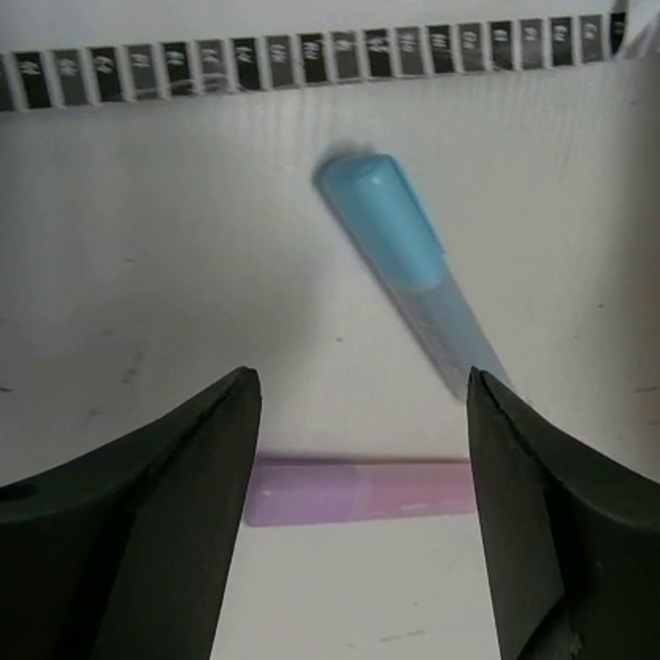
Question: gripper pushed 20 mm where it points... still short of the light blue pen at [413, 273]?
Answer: Yes.

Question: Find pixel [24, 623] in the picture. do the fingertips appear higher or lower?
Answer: Higher.

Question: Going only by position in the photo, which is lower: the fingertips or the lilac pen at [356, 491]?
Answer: The lilac pen at [356, 491].

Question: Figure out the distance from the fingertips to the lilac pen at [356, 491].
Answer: 98 mm.

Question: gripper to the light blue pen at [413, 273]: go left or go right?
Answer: Right.

